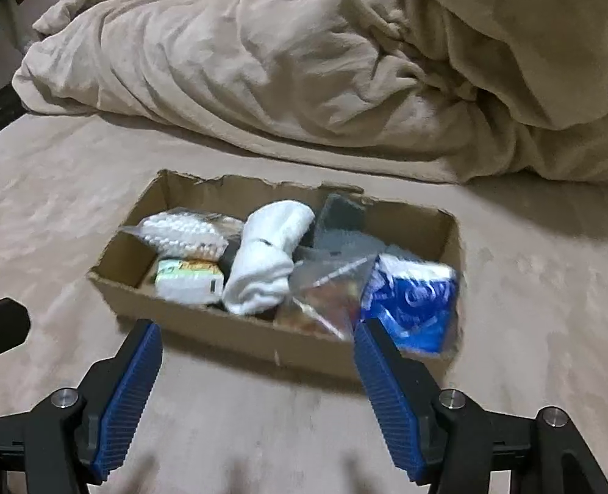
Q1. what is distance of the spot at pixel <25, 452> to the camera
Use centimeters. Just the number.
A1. 5.3

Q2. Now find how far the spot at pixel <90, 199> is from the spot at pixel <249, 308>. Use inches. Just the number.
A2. 11.5

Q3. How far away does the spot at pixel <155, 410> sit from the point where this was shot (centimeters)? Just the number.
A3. 23.6

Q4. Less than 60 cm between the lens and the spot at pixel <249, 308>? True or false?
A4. True.

